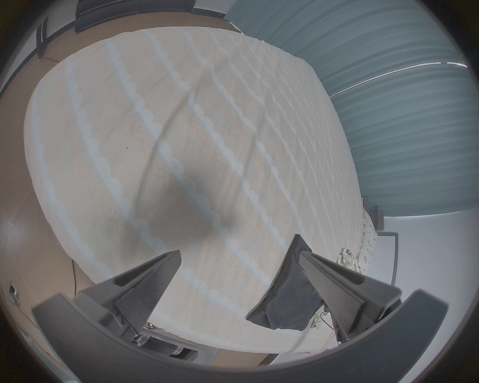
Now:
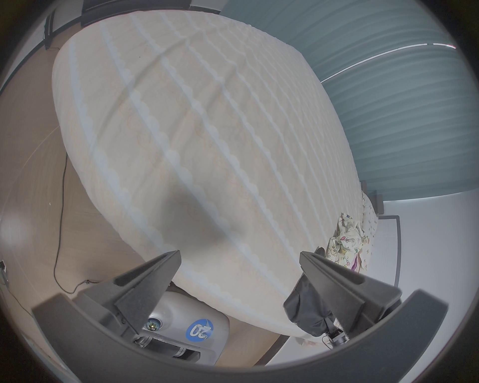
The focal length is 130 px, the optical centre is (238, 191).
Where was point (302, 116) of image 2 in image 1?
[317, 169]
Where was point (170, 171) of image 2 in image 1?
[201, 296]
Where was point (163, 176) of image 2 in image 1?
[196, 301]
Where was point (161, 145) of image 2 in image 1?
[189, 279]
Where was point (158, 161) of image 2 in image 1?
[190, 293]
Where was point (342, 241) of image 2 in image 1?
hidden
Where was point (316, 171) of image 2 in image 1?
[324, 226]
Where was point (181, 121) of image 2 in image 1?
[203, 249]
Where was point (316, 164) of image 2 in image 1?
[325, 218]
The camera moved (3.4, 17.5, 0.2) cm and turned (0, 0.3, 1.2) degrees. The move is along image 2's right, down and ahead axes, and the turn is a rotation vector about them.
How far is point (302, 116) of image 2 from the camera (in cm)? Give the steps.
Same point in image 1: (317, 169)
Lens distortion: too large to triangulate
Estimated depth ≈ 36.8 cm
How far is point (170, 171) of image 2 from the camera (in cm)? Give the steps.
Same point in image 1: (201, 296)
Lens distortion: too large to triangulate
Estimated depth ≈ 14.6 cm
